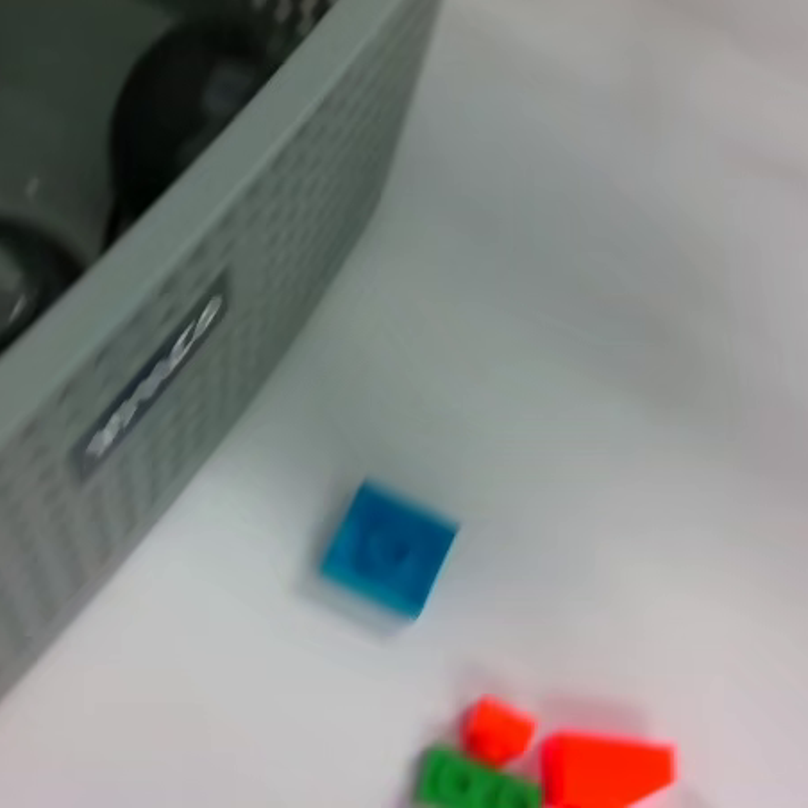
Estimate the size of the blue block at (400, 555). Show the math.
Physical size ≈ 3.0 cm
Edge pixels: (342, 526), (436, 574)
Apparent size = √((436 - 342)² + (574 - 526)²) = 106 px
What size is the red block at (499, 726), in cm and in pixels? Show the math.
Physical size ≈ 1.6 cm
Edge pixels: (482, 760), (509, 707)
Apparent size = √((509 - 482)² + (760 - 707)²) = 59 px
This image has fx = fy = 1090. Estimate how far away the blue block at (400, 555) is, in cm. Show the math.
Depth = focal length · physical size / apparent size = 1090 · 3.0 / 106 = 30.8 cm
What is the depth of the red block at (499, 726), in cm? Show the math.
Depth = focal length · physical size / apparent size = 1090 · 1.6 / 59 = 29.6 cm
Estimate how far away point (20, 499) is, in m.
0.210
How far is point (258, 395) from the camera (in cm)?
35.1
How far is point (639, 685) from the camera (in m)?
0.315
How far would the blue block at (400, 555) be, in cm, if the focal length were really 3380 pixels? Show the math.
Depth = focal length · physical size / apparent size = 3380 · 3.0 / 106 = 95.7 cm
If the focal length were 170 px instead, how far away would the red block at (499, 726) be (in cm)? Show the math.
Depth = focal length · physical size / apparent size = 170 · 1.6 / 59 = 4.6 cm
